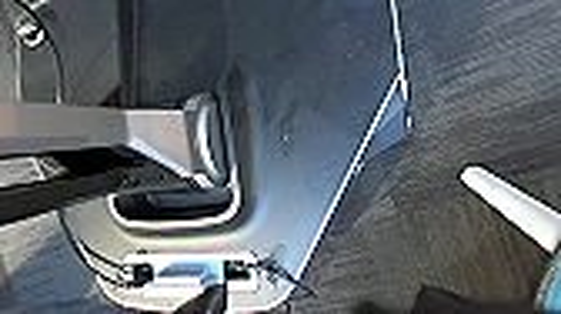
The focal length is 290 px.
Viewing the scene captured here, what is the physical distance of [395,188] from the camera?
1.908 feet

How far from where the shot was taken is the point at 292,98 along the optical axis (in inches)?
15.96

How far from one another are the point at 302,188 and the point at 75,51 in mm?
468

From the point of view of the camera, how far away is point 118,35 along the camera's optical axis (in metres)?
0.488

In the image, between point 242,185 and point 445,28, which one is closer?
point 242,185

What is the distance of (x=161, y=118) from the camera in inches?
11.85

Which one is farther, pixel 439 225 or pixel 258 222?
pixel 439 225

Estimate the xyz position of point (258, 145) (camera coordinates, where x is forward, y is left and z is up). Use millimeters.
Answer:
(416, 20, 20)

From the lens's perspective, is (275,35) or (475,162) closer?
(275,35)

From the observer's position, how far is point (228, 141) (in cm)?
42.1

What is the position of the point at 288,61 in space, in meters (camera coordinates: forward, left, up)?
(0.408, -0.023, 0.137)

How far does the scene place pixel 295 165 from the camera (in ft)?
1.323

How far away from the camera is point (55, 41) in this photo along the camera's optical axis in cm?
52.6

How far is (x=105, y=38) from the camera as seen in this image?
0.497 metres

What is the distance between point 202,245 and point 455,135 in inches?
19.69

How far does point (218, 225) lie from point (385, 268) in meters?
0.381

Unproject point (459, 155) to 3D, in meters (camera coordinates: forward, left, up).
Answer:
(0.553, -0.356, 0.008)

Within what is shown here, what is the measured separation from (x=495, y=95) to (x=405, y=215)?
0.910 ft

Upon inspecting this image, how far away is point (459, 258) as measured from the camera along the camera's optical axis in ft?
1.866

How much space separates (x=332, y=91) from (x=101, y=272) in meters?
0.479

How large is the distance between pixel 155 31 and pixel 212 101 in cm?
20.4
